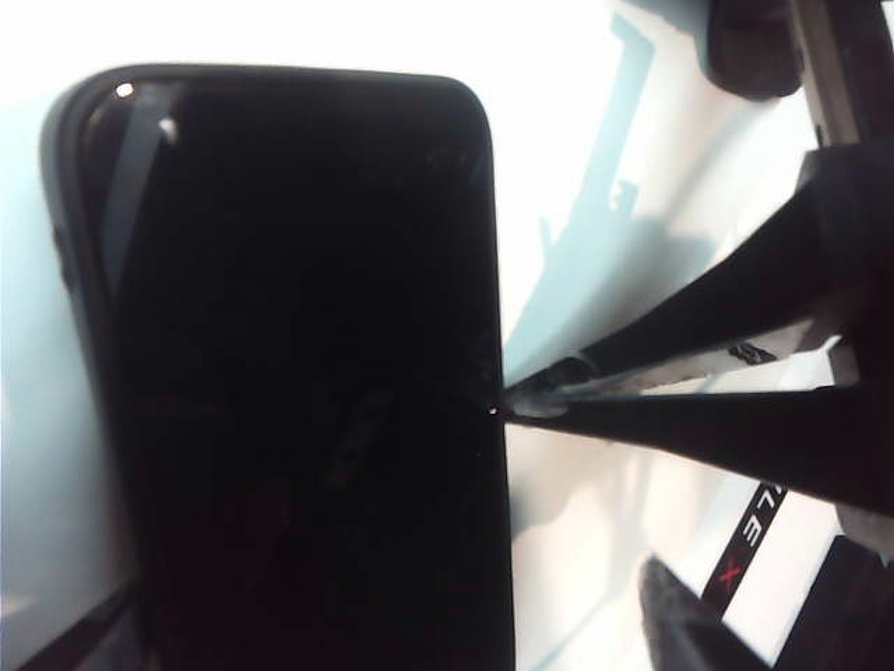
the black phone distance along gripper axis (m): 0.037
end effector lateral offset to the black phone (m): left by 0.022
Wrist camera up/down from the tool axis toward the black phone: up
